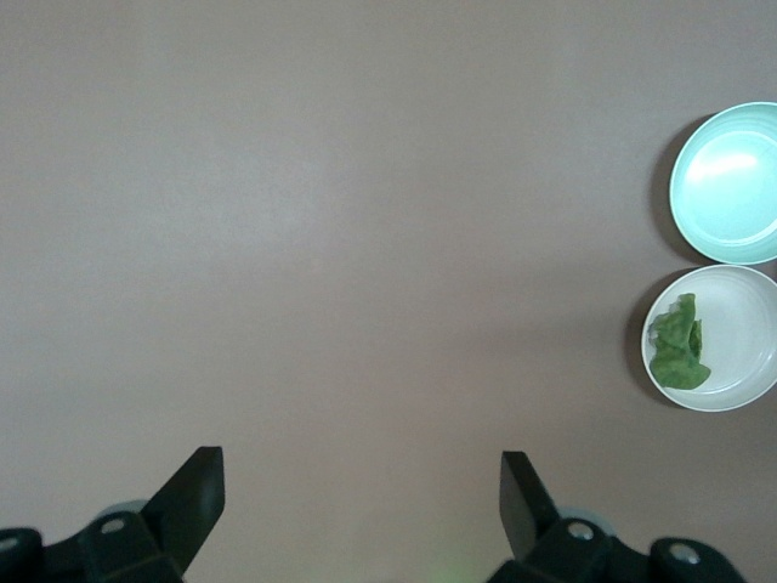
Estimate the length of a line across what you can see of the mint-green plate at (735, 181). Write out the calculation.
Actual size ~ 18.8 cm
Opposite edges: (722, 111), (722, 262)
Size in the image = 262 - 111 = 151 px
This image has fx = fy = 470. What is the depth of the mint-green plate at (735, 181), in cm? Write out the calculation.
Distance from the camera = focal length * actual size / size in the image = 470 * 18.8 / 151 = 58.5 cm
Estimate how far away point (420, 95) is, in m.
0.60
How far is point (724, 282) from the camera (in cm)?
61.5
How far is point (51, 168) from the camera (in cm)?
62.6
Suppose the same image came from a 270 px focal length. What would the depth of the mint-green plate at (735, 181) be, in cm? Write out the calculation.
Distance from the camera = focal length * actual size / size in the image = 270 * 18.8 / 151 = 33.6 cm
